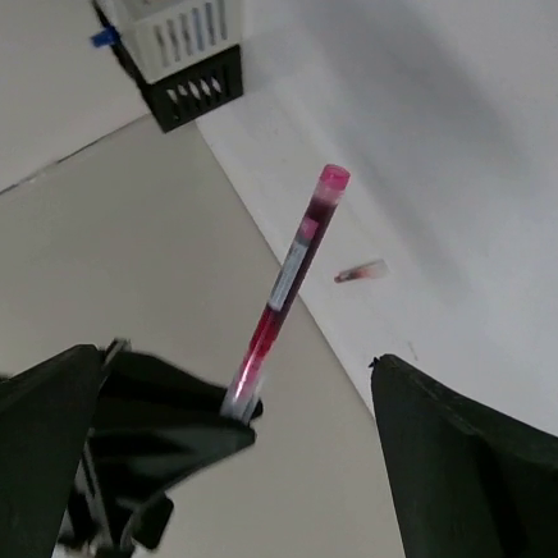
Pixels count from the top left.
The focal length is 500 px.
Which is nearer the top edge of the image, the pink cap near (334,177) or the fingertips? the pink cap near (334,177)
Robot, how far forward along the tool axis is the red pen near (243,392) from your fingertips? 31 mm
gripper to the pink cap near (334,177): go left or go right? right
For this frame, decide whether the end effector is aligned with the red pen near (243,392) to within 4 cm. no
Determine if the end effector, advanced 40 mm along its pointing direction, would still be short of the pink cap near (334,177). yes
